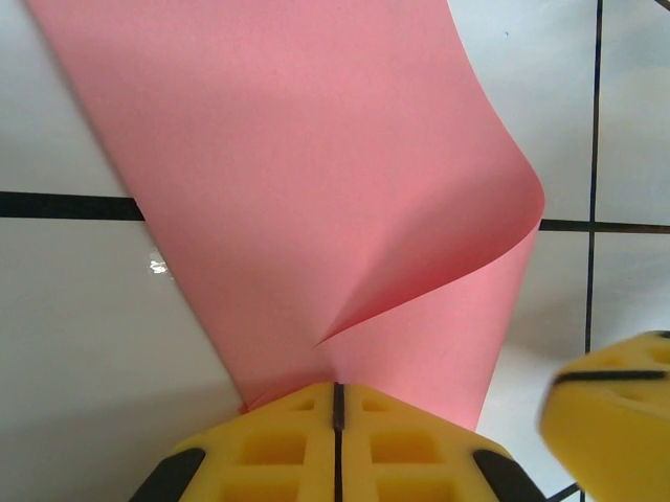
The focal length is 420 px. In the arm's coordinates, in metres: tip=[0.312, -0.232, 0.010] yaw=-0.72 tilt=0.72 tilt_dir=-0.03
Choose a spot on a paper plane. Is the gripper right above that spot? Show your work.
Paper plane: at (314, 199)
Going straight down, the gripper lands at: (330, 399)
Offset right in the image ≈ -0.005 m
Offset up in the image ≈ 0.046 m
Image right, in the arm's axes = (cos(yaw), sin(yaw)) = (cos(-0.72), sin(-0.72)) = (0.752, -0.659)
Image up, in the arm's axes = (-sin(yaw), cos(yaw)) = (0.659, 0.752)
Move = offset right * image right + offset up * image up = -0.005 * (0.752, -0.659) + 0.046 * (0.659, 0.752) = (0.027, 0.038) m
Goal = tip + move = (0.312, -0.232) + (0.027, 0.038) = (0.339, -0.194) m
Length of the move = sqrt(0.027^2 + 0.038^2) = 0.047 m
Lined up (within 0.02 m)? 0.047 >= 0.02, so no
